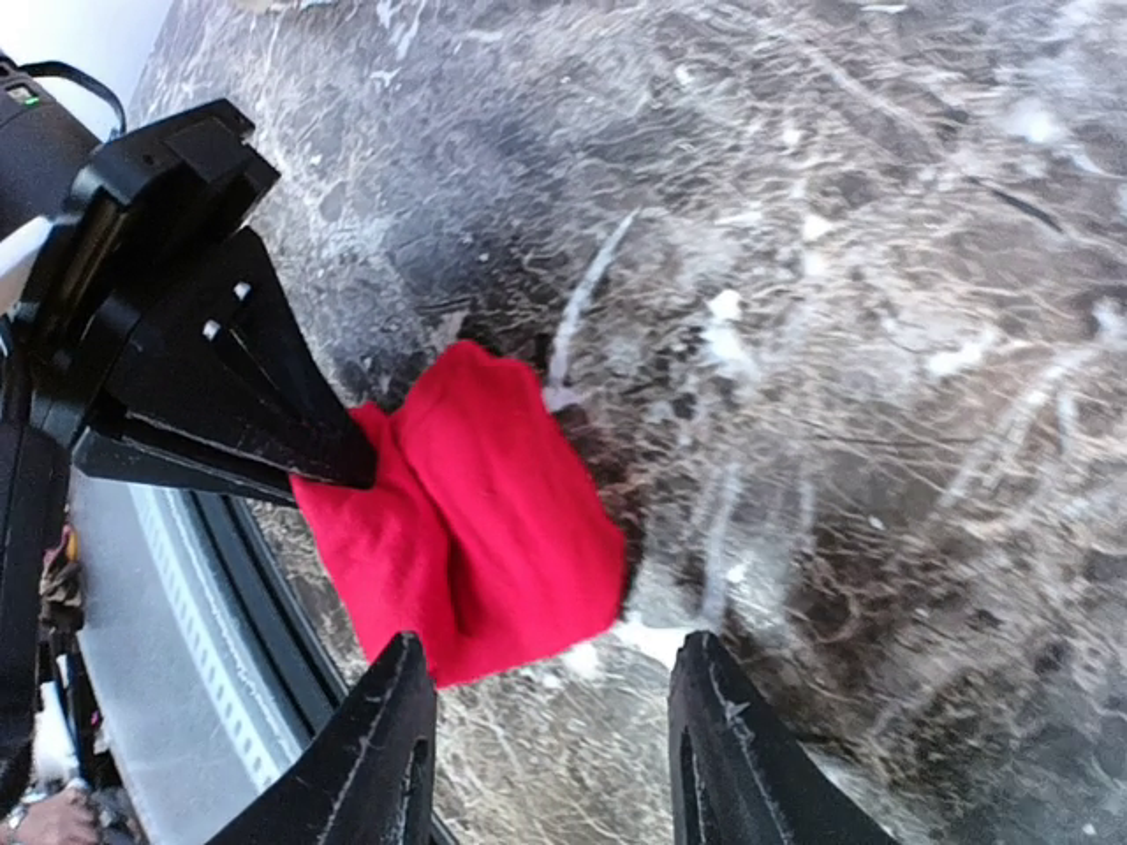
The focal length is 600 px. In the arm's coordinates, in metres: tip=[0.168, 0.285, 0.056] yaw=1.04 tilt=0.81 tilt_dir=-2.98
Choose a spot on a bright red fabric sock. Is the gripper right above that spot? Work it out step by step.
Bright red fabric sock: pixel (483, 546)
Where the gripper would land: (689, 563)
Gap right in the picture ≈ -0.050 m
Gap up in the picture ≈ -0.002 m
Picture right, in the arm's axes = (cos(yaw), sin(yaw)) = (cos(1.04), sin(1.04)) = (0.506, 0.862)
Picture up, in the arm's axes = (-sin(yaw), cos(yaw)) = (-0.862, 0.506)
Move = gap right × picture right + gap up × picture up = -0.050 × (0.506, 0.862) + (-0.002) × (-0.862, 0.506) = (-0.024, -0.044) m
Goal = tip + move = (0.168, 0.285) + (-0.024, -0.044) = (0.144, 0.241) m
Distance to move = √((-0.024)² + (-0.044)²) = 0.050 m
Lined up (within 0.02 m)? 0.050 ≥ 0.02, so no
